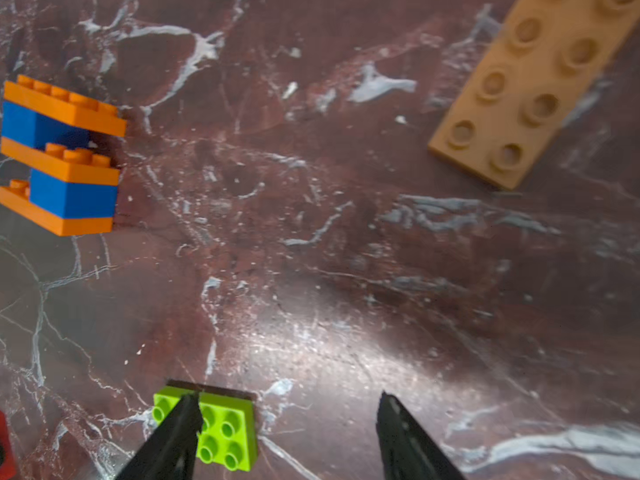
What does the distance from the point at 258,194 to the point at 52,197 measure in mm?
117

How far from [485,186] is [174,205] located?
0.500 ft

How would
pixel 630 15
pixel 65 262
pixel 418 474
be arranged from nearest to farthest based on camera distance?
1. pixel 418 474
2. pixel 630 15
3. pixel 65 262

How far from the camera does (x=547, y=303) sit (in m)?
0.120

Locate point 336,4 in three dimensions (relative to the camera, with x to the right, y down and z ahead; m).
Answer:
(0.006, -0.095, 0.130)

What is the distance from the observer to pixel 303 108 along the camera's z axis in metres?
0.138

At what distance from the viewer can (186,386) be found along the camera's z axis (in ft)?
0.569

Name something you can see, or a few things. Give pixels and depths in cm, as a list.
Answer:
- lime-green brick (227, 433): 15.3 cm

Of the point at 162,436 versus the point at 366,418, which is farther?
the point at 366,418

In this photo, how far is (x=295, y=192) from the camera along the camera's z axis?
143 mm

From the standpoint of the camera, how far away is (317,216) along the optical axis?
141 mm

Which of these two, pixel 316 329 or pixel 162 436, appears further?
pixel 316 329

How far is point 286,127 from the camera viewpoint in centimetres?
14.1

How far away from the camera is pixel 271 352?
0.155 m

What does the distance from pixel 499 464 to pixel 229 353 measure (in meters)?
0.130

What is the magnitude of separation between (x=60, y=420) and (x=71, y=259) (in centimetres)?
12.7

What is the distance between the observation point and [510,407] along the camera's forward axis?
127 mm

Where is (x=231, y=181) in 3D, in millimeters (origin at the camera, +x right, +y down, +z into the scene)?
(-48, -29, 152)
